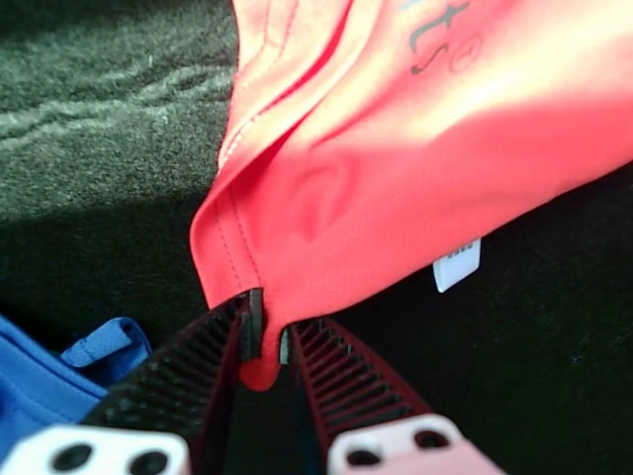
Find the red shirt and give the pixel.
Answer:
[415,149]

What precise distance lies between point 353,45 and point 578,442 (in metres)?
0.20

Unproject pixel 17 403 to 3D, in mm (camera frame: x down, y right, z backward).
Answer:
(57, -95, -149)

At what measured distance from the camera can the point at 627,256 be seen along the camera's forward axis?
0.17 m

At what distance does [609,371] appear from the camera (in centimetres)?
19.0

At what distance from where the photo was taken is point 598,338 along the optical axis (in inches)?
7.18

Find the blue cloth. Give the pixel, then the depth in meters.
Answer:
(44,381), 0.148 meters

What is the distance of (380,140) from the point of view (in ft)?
0.43

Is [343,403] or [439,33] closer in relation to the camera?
[343,403]

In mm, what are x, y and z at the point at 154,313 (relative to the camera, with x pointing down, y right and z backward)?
(32, -59, -177)

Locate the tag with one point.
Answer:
(456, 265)

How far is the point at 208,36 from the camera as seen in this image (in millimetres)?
136

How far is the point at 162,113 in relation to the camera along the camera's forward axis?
14.5 centimetres

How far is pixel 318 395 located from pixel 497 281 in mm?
107

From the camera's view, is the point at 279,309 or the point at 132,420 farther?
the point at 279,309

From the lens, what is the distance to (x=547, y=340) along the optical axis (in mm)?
182

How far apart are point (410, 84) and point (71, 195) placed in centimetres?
11.8

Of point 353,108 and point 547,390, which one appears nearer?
point 353,108

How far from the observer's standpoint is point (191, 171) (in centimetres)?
15.4

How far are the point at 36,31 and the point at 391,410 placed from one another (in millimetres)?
143
